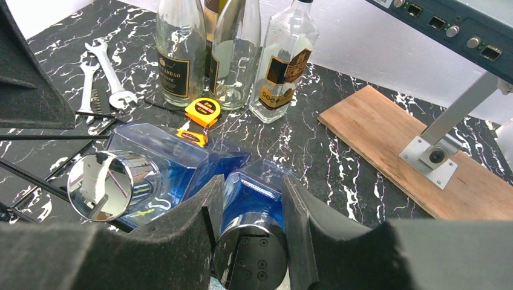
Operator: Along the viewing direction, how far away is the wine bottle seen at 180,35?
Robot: 0.401 m
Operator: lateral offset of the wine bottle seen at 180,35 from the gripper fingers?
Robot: left by 0.111 m
